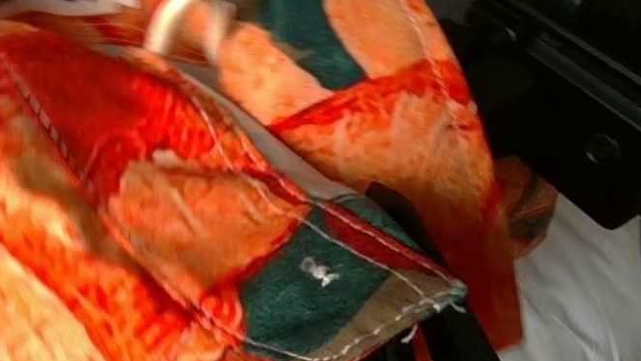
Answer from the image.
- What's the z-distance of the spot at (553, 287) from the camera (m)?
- roughly 0.578 m
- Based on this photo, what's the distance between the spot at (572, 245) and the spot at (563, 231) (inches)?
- roughly 0.6 in
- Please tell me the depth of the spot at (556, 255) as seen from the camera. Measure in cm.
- roughly 58.9 cm
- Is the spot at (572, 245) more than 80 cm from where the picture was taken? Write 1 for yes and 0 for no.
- 0
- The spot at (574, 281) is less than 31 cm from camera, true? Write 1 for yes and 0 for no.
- 0
